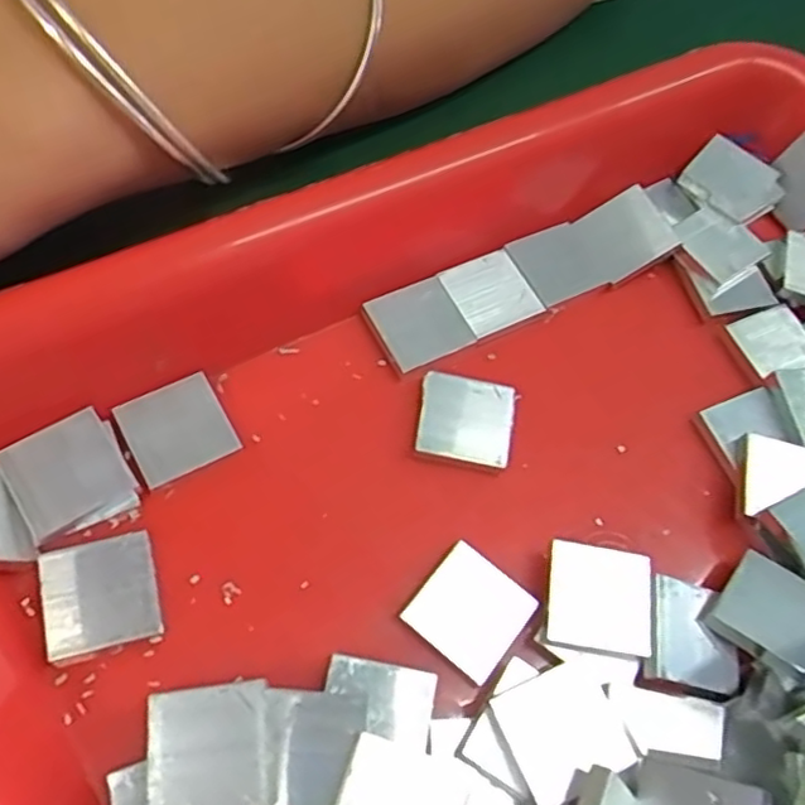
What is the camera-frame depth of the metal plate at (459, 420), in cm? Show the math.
Edges: (419, 412), (513, 428)
Physical span across the view ≈ 2.1 cm
Apparent span = sqrt((513 - 419)^2 + (428 - 412)^2) = 95 px
Focal length ≈ 750 px
Distance from the camera = focal length * physical span / apparent span = 750 * 2.1 / 95 = 16.6 cm
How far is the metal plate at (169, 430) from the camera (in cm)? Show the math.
Edges: (129, 450), (222, 407)
Physical span across the view ≈ 2.2 cm
Apparent span = sqrt((222 - 129)^2 + (450 - 407)^2) = 102 px
Distance from the camera = focal length * physical span / apparent span = 750 * 2.2 / 102 = 16.2 cm
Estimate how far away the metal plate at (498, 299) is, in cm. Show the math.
Edges: (470, 261), (512, 326)
Physical span across the view ≈ 1.9 cm
Apparent span = sqrt((512 - 470)^2 + (326 - 261)^2) = 77 px
Distance from the camera = focal length * physical span / apparent span = 750 * 1.9 / 77 = 18.5 cm
